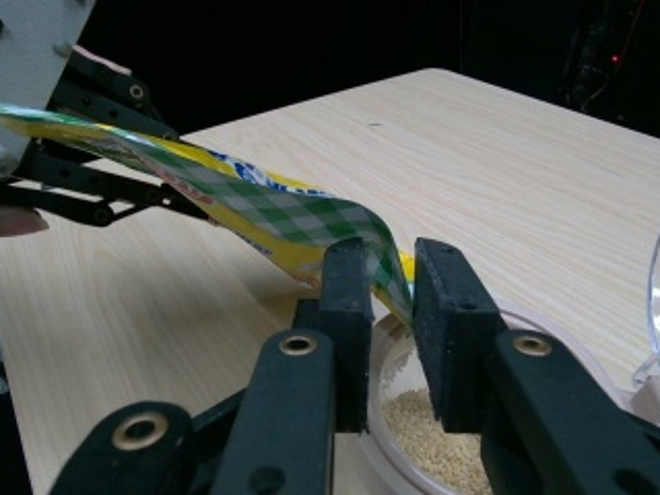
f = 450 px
Q: The surface at x=638, y=149 to the surface at x=533, y=52, how far?
(A) 60.5 cm
(B) 124.6 cm
A: B
Q: Please report the distance between the lens and the surface at x=46, y=349.
(A) 13.2 cm
(B) 26.8 cm
A: B
Q: Which object, the surface at x=625, y=102 or the surface at x=31, y=318, has more distance to the camera?
(A) the surface at x=31, y=318
(B) the surface at x=625, y=102
A: B
Q: The surface at x=638, y=149 vs the surface at x=533, y=52, which is nearer the lens?
(A) the surface at x=638, y=149
(B) the surface at x=533, y=52
A: A
